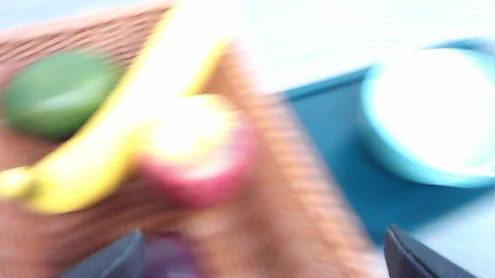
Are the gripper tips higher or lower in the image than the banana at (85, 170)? In the image, the gripper tips appear lower than the banana at (85, 170).
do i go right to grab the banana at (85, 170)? no
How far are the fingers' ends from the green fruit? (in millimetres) Estimated at 226 mm.
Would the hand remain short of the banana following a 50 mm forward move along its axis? yes
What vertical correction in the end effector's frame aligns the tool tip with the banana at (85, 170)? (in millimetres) Shift 38 mm down.
